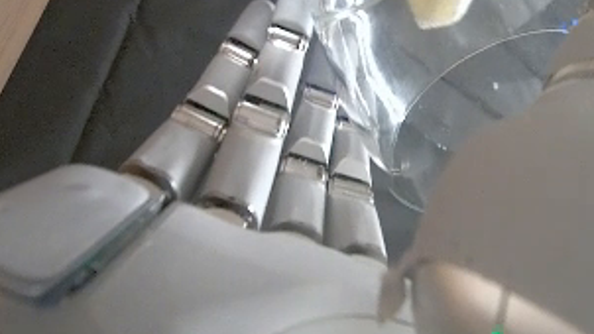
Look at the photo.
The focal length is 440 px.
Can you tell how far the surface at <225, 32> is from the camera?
50.5 cm
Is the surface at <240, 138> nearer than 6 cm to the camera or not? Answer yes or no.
no
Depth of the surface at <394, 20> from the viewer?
11.5 cm
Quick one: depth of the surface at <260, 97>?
12.1 cm
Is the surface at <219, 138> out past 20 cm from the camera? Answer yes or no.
no
